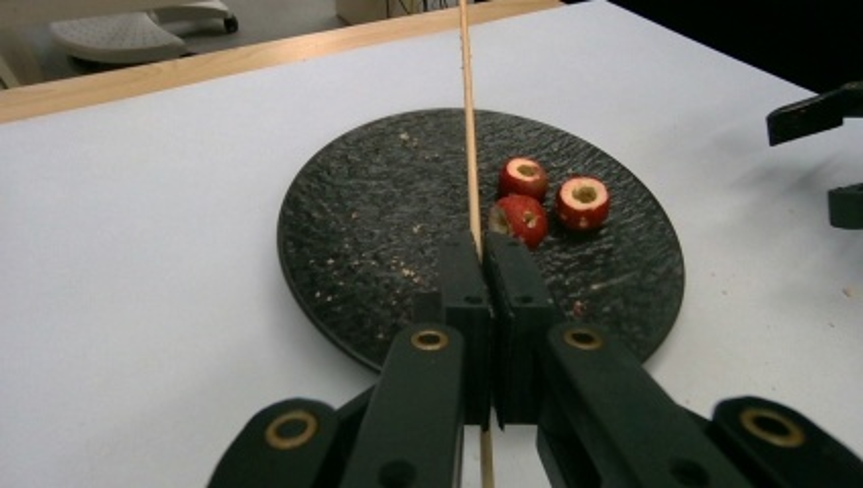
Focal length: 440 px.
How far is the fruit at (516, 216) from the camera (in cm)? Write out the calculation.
Physical size ≈ 2.9 cm
Edge pixels: (492, 205), (546, 230)
Apparent size = √((546 − 492)² + (230 − 205)²) = 60 px
Depth = focal length × physical size ÷ apparent size = 440 × 2.9 ÷ 60 = 21.3 cm
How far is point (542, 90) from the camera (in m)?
0.38
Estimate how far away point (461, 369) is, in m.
0.07
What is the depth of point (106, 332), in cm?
19.5
